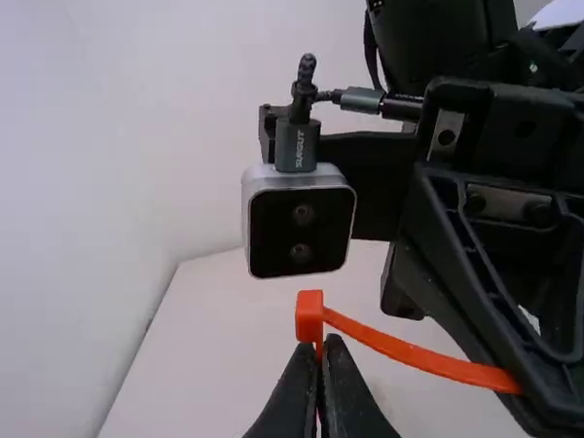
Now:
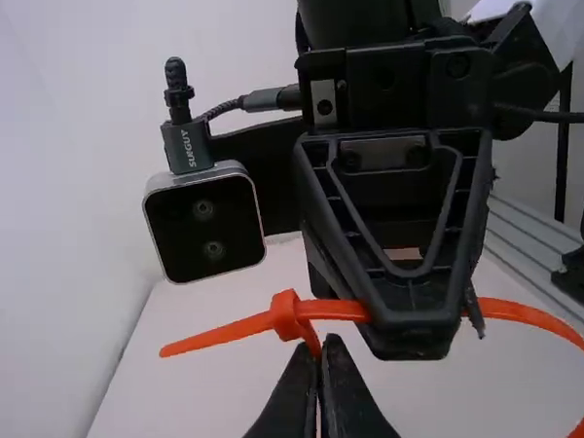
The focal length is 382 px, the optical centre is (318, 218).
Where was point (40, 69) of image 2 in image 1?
[92, 50]
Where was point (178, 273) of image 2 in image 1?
moved
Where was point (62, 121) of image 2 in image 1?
[108, 100]
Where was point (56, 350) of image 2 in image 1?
[92, 316]
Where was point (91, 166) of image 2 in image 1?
[130, 145]
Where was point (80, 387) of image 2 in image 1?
[110, 352]
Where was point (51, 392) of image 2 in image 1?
[86, 353]
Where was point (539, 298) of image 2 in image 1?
hidden
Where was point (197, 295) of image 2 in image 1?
[221, 277]
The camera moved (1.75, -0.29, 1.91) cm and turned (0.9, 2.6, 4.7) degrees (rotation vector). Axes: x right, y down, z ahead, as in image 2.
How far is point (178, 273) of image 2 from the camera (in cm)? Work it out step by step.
Match in image 1: it moved, so can't triangulate
Estimated depth ≈ 14.8 cm
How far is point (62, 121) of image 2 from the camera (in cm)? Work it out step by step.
Match in image 1: (108, 100)
Lens distortion: small
Without the rotation = (108, 100) rotated by (-0.9, -2.6, -4.7) degrees = (77, 122)
Parallax in x = 77 − 62 = 15 px
Pixels from centre = 77 − 318 = -241 px
Depth = (focal length × move right − pixels from centre × move ahead) / parallax = (382 × 1.75 − (-241) × 1.91) / 15 = (668.5 − (-460.31)) / 15 = 1128.81 / 15 = 75.3 cm
